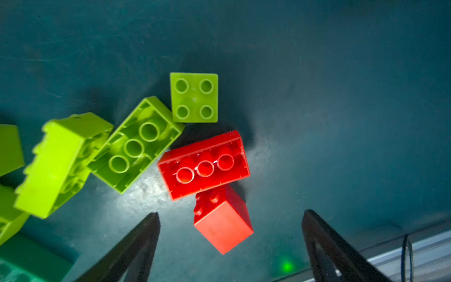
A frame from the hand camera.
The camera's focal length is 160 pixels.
Operator: From where this photo was taken, how far away is the square red brick at <223, 224> in meters?
Robot: 0.124
Operator: In camera terms, does the TCP go up or down to point at the long red brick at <203, 164>?
Robot: up
Operator: I need the approach-axis distance from the fingertips to the long red brick at <203, 164>. Give it in meters.
Robot: 0.037
Operator: aligned with the square red brick at <223, 224> within 0.01 m? Return a boolean.
Robot: false
Operator: If you want to line up with the long red brick at <203, 164>, is it a left or a right move?
Robot: left
